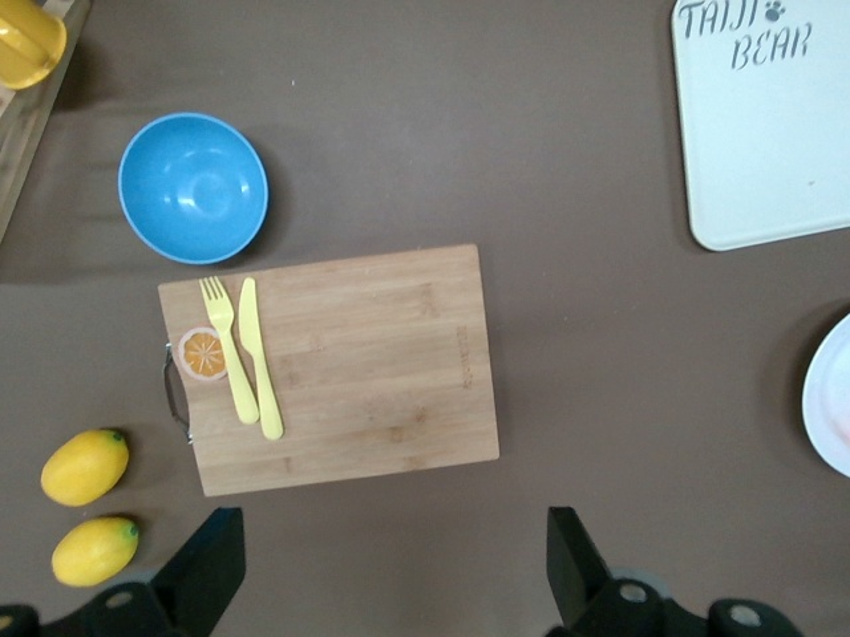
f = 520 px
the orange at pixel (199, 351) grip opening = 5.0 cm
